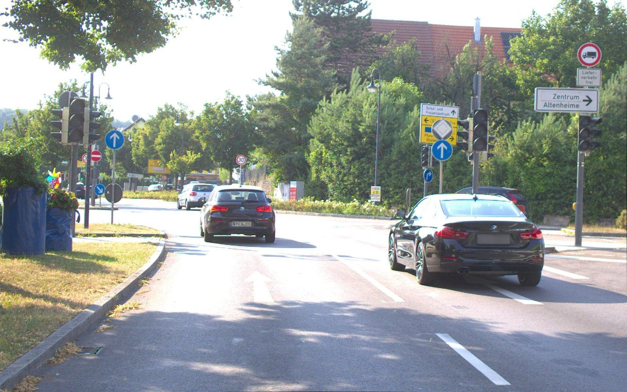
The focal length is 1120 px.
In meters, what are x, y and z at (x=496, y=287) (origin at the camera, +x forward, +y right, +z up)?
(16.85, 2.79, -1.43)

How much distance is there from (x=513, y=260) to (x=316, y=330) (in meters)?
5.05

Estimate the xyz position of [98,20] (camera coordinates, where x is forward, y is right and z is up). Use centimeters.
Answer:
(1846, -352, 281)

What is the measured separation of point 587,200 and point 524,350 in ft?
125

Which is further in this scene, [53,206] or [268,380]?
[53,206]

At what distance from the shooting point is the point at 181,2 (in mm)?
15509

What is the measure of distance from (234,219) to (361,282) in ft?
33.6

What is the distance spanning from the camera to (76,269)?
1711 cm

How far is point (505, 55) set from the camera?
7138 centimetres

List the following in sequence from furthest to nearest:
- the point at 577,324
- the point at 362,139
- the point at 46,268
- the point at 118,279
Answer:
the point at 362,139 > the point at 46,268 > the point at 118,279 > the point at 577,324

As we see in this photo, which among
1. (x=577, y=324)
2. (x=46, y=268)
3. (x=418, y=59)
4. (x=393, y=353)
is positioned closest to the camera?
(x=393, y=353)

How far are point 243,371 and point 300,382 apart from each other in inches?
24.8

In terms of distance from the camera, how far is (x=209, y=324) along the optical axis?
11.9 m

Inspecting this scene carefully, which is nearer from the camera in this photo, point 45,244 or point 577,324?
point 577,324

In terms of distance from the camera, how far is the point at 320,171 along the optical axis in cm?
6280

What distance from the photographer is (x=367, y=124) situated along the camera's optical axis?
56604 millimetres

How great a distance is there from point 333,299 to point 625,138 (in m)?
34.6

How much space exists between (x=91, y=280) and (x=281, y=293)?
263cm

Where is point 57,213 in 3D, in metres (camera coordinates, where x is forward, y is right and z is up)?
(20.62, -4.69, -0.40)

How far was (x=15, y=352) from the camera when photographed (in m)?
9.14

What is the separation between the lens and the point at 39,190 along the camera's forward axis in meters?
19.7

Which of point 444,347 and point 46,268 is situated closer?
point 444,347

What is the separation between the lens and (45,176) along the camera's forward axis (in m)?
19.7
